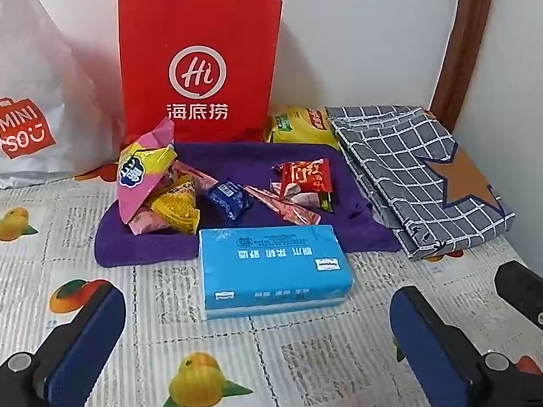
The folded checked cloth located at x=417, y=178 from the white plastic bag located at x=8, y=93, distance?
Answer:
64.8 cm
The yellow packet located at x=304, y=127 from the fruit-print tablecloth located at x=207, y=384, distance?
Answer:
45.5 cm
The red paper bag located at x=199, y=64 from the blue tissue pack located at x=272, y=273, distance?
Answer:
31.2 cm
Work out how long the blue tissue pack located at x=272, y=273 is.
Answer:
15.5 cm
What's the distance from my viewpoint to the blue tissue pack located at x=272, y=273?
Answer:
33.9 cm
How much is the width of the blue tissue pack located at x=272, y=273?
Answer:
9.3 cm
Okay, the folded checked cloth located at x=417, y=178 versus the fruit-print tablecloth located at x=207, y=384: which one's closer to the camera?
Answer:
the fruit-print tablecloth
